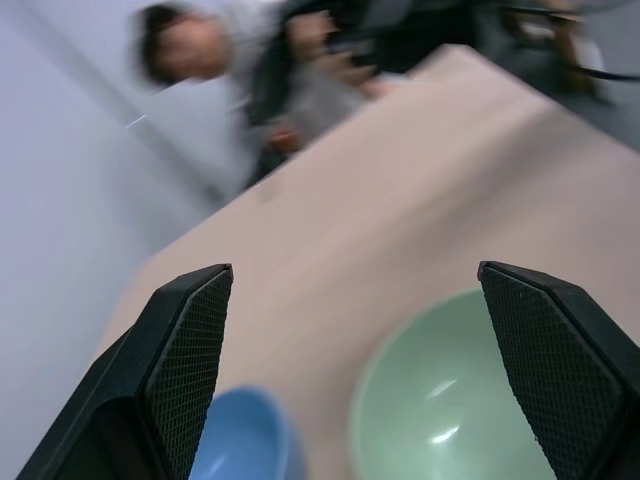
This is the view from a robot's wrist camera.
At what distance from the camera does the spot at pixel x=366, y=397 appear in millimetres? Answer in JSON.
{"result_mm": 250}

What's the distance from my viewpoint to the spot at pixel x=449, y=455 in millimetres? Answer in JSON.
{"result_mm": 229}

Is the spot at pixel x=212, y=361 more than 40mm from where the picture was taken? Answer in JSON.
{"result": true}

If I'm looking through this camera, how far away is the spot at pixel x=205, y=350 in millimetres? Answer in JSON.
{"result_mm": 81}

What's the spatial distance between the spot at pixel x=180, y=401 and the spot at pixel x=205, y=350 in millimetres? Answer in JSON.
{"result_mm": 14}

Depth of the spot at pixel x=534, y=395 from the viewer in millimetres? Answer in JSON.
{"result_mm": 78}

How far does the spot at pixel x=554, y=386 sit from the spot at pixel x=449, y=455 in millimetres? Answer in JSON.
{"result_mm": 189}

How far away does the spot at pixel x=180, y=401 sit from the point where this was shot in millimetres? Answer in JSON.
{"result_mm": 68}

